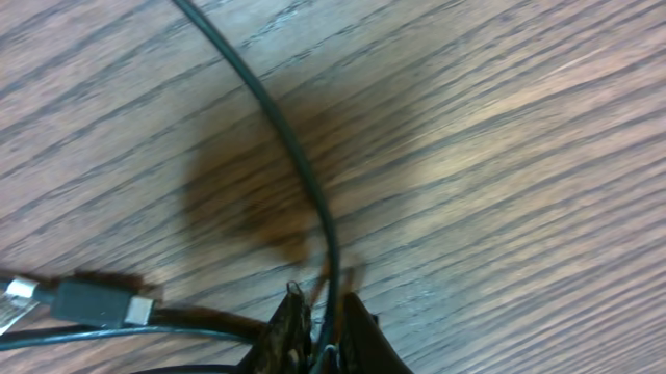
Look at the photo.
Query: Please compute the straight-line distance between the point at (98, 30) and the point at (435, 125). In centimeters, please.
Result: 9.7cm
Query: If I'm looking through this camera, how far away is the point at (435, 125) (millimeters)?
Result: 103mm
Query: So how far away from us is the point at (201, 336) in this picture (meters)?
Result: 0.113m
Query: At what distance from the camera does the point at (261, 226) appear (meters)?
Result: 0.106m
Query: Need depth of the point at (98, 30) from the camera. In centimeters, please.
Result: 8.8cm
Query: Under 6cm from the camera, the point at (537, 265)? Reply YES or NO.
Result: NO
